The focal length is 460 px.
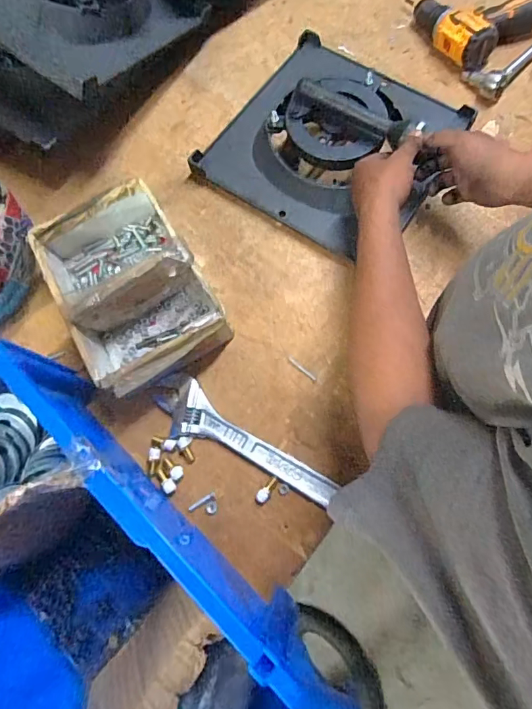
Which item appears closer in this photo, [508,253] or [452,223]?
[508,253]

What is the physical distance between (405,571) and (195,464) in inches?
13.24

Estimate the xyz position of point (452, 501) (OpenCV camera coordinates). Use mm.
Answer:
(96, 71, 233)

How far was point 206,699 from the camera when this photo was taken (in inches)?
17.56

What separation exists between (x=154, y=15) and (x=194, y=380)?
0.499m

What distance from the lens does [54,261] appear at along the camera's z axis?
60.3 cm

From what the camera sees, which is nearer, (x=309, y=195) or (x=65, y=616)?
(x=65, y=616)

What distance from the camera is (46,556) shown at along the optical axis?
531 millimetres

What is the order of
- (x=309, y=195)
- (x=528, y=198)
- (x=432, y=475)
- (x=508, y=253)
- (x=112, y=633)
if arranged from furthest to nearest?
(x=309, y=195), (x=112, y=633), (x=528, y=198), (x=508, y=253), (x=432, y=475)

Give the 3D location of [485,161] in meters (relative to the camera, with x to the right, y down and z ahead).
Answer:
(0.241, -0.214, 0.445)

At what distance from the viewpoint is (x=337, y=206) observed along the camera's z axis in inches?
22.62

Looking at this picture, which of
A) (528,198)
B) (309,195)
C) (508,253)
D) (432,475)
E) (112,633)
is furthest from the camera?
(309,195)

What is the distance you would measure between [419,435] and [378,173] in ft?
1.029

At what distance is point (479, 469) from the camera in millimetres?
228

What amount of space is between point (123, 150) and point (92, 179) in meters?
0.063

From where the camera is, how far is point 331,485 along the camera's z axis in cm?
51.7

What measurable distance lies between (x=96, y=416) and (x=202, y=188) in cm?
32.9

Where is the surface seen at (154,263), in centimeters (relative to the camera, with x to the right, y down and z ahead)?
(-11.6, -10.7, 50.8)

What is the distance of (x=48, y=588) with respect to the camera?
1.723 ft

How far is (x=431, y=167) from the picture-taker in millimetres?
532

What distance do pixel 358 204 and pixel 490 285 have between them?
212 millimetres

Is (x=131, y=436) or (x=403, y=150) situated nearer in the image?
(x=403, y=150)

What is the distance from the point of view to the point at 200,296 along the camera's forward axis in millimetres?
588
